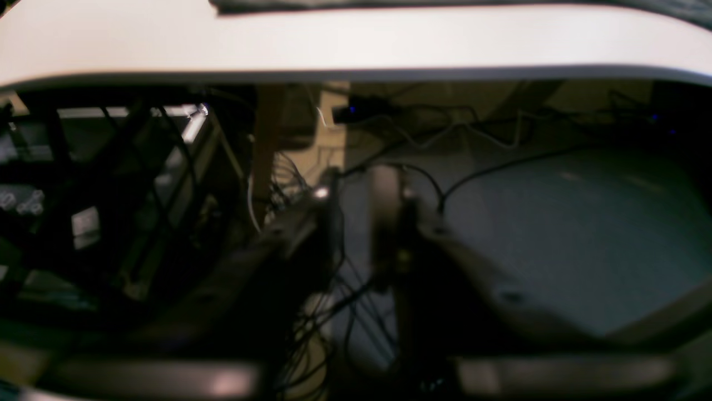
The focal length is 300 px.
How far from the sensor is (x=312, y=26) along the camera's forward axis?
185mm

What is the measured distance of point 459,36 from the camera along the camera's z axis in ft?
0.56

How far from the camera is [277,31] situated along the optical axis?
0.18 m

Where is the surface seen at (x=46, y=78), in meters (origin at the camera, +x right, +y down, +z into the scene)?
(-0.176, -0.070, 0.165)

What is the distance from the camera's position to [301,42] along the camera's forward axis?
0.574 ft

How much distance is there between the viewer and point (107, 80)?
16.5cm

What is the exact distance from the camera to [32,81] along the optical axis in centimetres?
16.4

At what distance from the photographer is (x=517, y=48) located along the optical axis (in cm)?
16.2

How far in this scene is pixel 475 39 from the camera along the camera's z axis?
0.555 feet

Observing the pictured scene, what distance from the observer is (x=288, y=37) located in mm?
179

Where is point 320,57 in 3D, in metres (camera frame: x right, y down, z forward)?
(-0.022, -0.080, 0.164)
